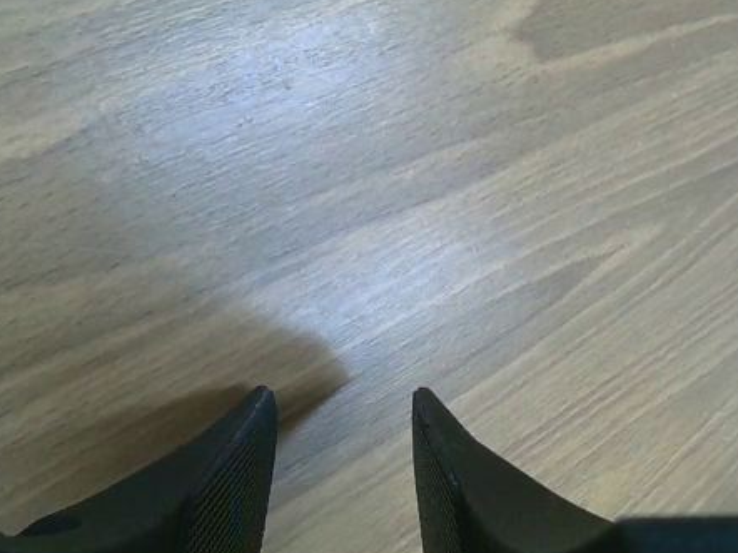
> please estimate depth for the spot at x=288, y=545
(in millimetres) Digits only.
160
> please estimate depth for the spot at x=351, y=147
(in millimetres) Digits only.
155
> please estimate depth for the spot at x=593, y=131
(in millimetres) Digits only.
195
> please estimate depth for the spot at x=710, y=266
(in millimetres) Digits only.
235
> please estimate depth for the spot at x=737, y=463
(in millimetres) Digits only.
266
> please estimate depth for the spot at x=39, y=465
(in millimetres) Digits only.
128
> How far back from the lens is the spot at x=14, y=134? (in millimetres) Digits only.
119
